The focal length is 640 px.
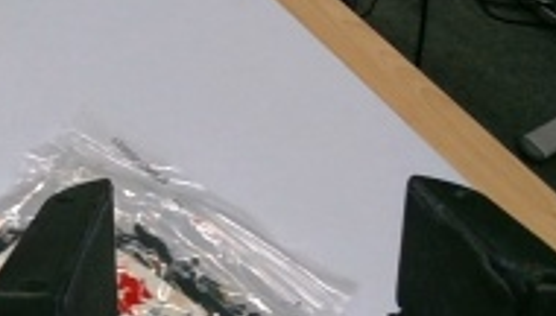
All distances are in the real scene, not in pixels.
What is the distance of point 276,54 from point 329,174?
111mm

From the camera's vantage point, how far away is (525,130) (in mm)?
1564

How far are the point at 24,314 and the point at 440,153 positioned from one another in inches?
17.55

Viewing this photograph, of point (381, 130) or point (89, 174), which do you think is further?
point (381, 130)

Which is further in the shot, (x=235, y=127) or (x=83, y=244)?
(x=235, y=127)

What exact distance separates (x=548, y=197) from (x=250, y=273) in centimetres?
25.6

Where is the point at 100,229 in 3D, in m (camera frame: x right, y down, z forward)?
(-0.024, 0.010, 0.084)

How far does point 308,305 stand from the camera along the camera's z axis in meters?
0.351

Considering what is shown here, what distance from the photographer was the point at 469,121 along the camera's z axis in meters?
0.518

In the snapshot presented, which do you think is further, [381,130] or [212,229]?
[381,130]

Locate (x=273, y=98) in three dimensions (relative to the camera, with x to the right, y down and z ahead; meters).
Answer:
(-0.004, -0.042, 0.450)

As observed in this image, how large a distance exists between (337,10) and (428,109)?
0.403ft

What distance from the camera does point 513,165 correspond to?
499mm

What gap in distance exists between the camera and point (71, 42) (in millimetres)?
434

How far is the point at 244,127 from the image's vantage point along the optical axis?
0.427 metres

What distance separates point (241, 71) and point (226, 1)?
7.7cm

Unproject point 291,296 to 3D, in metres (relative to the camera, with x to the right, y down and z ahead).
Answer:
(0.006, 0.076, 0.349)

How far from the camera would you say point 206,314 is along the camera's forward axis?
317 millimetres

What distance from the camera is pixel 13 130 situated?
37.6cm

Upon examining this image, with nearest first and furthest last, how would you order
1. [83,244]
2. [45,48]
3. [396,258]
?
[83,244] → [396,258] → [45,48]

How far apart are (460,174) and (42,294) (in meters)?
0.440

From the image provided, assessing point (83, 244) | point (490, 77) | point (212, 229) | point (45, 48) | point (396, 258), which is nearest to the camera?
point (83, 244)

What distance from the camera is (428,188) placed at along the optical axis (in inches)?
3.77
